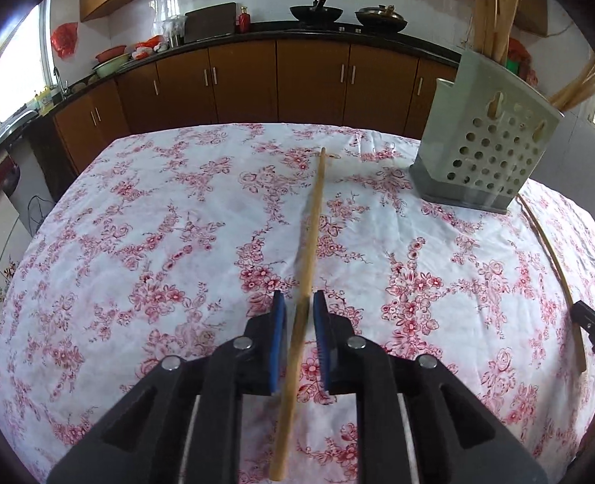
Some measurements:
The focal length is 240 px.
What's the depth to the floral tablecloth at (x=147, y=240)? Answer in mm. 157mm
Q: distance between the floral tablecloth at (x=147, y=240) and the grey perforated utensil holder at (x=487, y=152)? Answer in mm. 291mm
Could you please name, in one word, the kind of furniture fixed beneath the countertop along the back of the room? Cabinets
What's the distance to the grey perforated utensil holder at (x=487, y=152) from the camera position? Answer in mm. 141mm
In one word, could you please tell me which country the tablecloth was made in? Unknown
Which of the surface at (x=476, y=256) and the surface at (x=363, y=169) is at the front, depth-wise? The surface at (x=476, y=256)
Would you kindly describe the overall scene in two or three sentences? This is a kitchen with a cloth-covered table in the foreground, where a long thin wooden stick lies between two dark gripper fingers. A perforated holder with wooden utensils stands on the right side of the table, with another stick near the edge. Behind it, brown cabinets run beneath a dark countertop that holds pans and other kitchen items.
